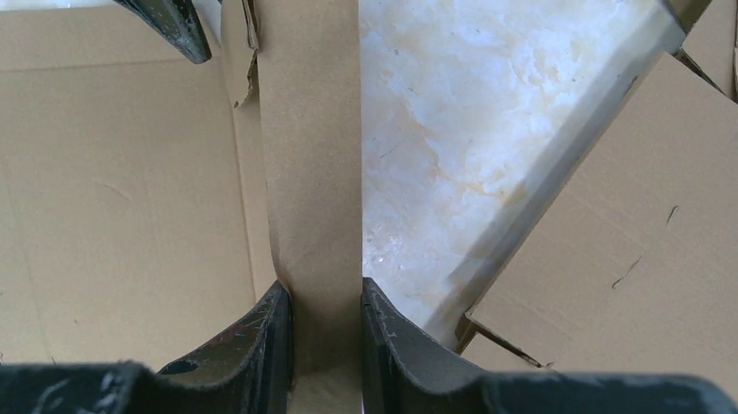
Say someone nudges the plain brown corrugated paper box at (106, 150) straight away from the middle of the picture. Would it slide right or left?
left
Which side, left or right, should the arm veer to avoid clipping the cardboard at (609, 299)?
left
